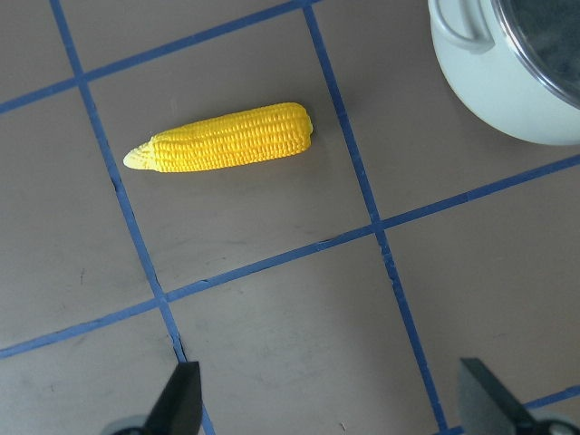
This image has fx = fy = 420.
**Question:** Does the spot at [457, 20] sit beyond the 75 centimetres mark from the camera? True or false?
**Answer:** False

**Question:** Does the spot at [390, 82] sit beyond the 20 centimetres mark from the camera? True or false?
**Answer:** True

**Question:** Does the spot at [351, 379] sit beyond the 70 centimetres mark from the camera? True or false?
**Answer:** False

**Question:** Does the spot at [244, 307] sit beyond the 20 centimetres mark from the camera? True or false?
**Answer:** True

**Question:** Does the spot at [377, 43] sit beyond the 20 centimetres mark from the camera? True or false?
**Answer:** True

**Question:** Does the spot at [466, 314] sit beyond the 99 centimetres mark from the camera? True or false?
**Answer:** False

